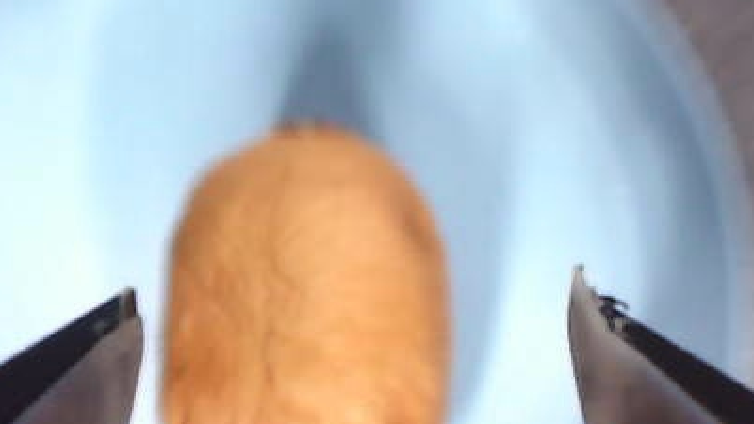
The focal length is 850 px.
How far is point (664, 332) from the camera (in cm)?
18.6
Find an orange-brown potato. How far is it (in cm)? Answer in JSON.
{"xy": [310, 315], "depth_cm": 13.4}
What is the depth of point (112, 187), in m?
0.187
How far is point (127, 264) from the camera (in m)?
0.189
